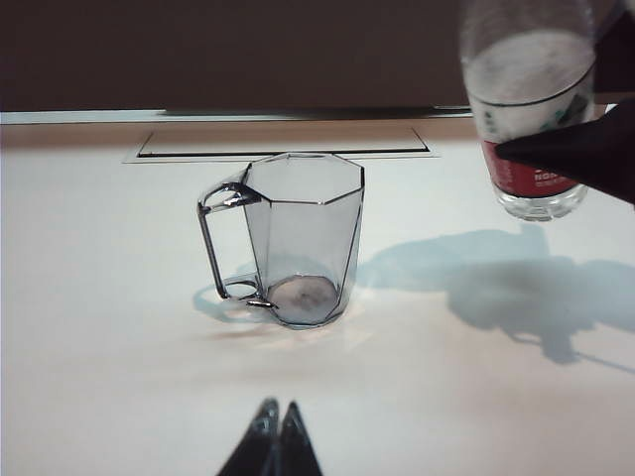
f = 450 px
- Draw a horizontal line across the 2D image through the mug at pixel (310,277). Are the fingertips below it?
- yes
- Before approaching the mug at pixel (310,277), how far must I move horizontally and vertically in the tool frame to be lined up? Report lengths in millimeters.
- left: 3 mm, down: 82 mm
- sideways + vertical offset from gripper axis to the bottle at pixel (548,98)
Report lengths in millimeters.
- right: 127 mm, up: 27 mm
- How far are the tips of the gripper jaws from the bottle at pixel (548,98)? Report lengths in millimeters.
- 228 mm
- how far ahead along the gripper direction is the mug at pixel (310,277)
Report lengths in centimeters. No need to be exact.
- 18 cm
